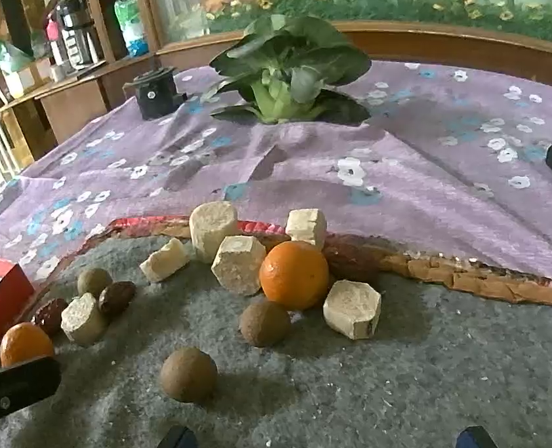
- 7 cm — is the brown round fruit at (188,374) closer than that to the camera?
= No.
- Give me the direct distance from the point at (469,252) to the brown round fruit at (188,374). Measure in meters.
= 0.161
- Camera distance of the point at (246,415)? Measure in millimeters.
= 154
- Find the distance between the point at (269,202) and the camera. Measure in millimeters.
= 276
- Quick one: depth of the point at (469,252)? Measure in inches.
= 8.2
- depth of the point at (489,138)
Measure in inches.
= 13.5
